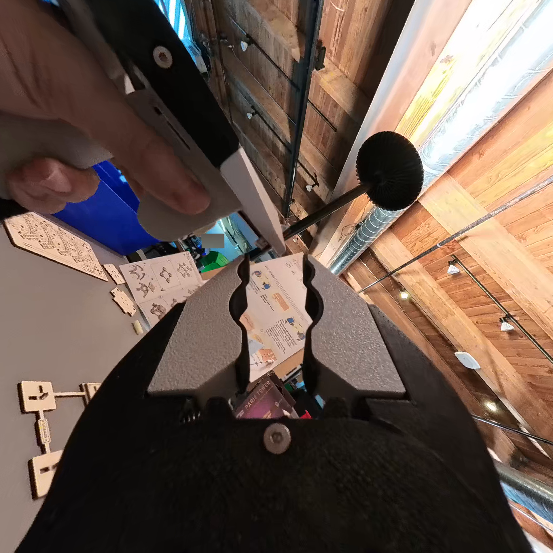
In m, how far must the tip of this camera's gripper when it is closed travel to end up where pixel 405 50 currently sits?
2.225

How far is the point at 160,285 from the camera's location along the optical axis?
1.746 feet

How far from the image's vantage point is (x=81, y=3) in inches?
2.78

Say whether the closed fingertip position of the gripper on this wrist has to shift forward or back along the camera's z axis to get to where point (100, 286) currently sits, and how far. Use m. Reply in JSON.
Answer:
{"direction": "forward", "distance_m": 0.240}

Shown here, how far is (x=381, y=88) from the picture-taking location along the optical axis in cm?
151.5

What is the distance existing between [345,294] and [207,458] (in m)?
0.073

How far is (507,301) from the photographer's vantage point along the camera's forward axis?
2.708m

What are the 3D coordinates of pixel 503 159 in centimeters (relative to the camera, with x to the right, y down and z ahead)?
(197.6, -101.9, 202.4)

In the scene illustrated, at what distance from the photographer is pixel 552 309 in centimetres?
206.8

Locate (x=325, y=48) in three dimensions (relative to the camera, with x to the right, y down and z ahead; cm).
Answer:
(56.2, -259.2, 263.8)

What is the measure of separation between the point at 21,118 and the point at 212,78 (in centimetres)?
652.7

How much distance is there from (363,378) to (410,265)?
4000 millimetres

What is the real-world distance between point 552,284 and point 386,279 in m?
2.364

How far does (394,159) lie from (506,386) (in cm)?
373.2

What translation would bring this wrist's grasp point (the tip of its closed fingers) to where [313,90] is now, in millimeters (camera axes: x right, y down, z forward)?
(549, -2750, 3286)

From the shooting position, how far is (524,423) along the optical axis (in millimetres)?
2996

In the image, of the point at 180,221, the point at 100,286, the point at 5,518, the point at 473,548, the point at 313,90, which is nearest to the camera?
the point at 473,548

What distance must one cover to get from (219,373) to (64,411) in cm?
23.9

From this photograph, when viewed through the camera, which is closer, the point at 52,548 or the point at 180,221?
the point at 52,548

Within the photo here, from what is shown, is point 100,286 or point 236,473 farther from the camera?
point 100,286

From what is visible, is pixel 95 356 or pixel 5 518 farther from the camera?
pixel 95 356

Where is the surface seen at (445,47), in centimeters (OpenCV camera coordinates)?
(112.2, -152.6, 154.3)

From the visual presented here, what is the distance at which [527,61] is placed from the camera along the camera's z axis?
1.109 m

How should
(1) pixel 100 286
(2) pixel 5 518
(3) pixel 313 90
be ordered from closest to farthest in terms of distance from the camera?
1. (2) pixel 5 518
2. (1) pixel 100 286
3. (3) pixel 313 90

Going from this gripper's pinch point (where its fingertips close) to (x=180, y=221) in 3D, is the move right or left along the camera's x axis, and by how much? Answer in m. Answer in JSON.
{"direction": "left", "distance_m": 0.047}

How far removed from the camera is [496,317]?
115.50 inches

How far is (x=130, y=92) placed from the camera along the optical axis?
9.1cm
